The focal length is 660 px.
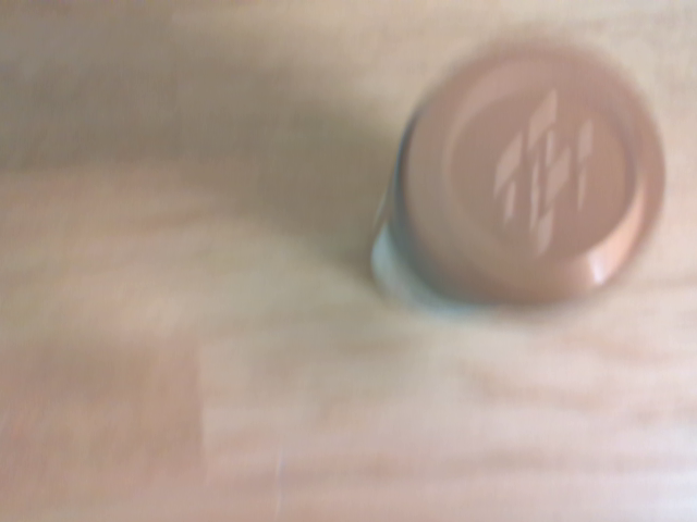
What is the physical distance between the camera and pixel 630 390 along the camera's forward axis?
233 mm

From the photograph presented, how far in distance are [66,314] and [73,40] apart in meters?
0.095

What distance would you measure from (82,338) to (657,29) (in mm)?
233

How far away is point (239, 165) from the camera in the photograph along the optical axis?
0.234m

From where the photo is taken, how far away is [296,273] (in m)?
0.231

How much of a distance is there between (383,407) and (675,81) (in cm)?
15.9

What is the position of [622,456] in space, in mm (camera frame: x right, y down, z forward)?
(94, 70, 231)

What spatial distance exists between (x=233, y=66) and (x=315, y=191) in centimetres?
5.4

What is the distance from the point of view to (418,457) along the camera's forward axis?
228 mm

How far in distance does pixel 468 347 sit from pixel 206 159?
0.114m

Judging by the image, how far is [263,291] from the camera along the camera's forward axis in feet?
0.753

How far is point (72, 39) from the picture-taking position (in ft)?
0.762

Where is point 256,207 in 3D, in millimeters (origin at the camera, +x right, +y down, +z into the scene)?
(-33, -17, 233)

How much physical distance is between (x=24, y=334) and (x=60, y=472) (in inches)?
1.87

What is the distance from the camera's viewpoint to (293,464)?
225 mm

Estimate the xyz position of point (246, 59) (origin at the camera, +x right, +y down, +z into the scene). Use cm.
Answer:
(-3.7, -7.0, 23.8)

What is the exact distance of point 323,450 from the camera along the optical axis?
226 millimetres

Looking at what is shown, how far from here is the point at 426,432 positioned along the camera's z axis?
0.749 feet
